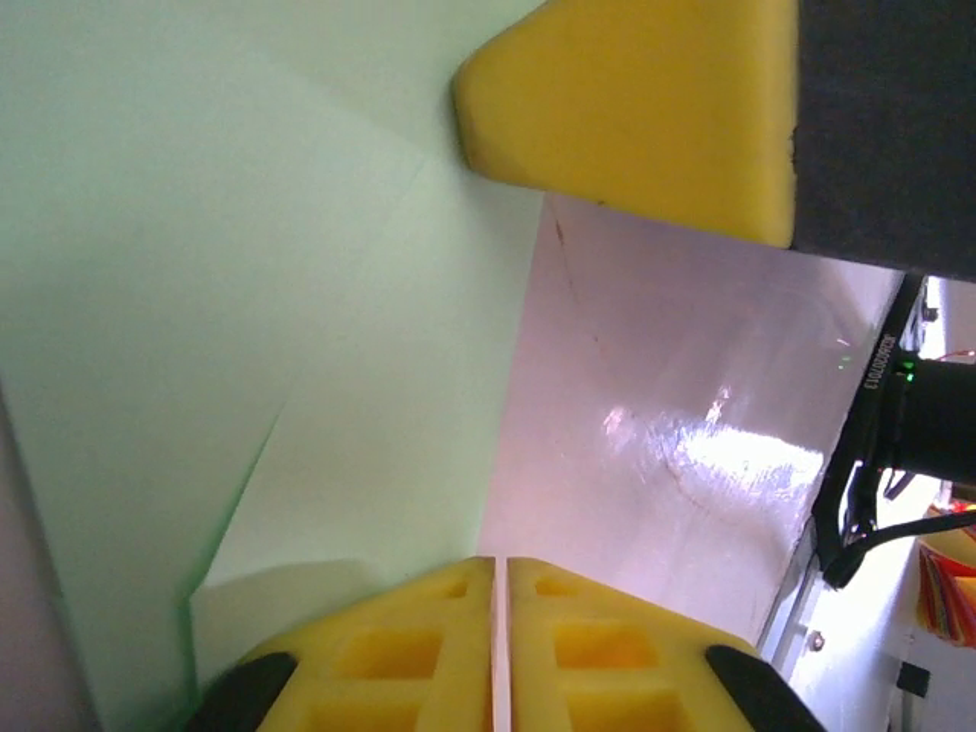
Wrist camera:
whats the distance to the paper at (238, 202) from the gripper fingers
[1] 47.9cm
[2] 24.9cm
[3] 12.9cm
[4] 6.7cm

4

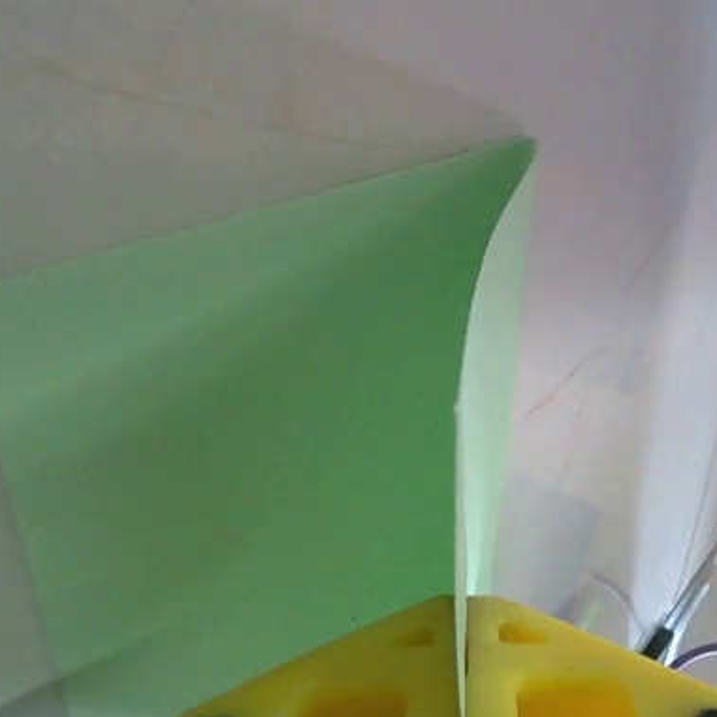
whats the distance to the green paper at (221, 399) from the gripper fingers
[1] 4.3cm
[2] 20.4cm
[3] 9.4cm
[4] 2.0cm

1

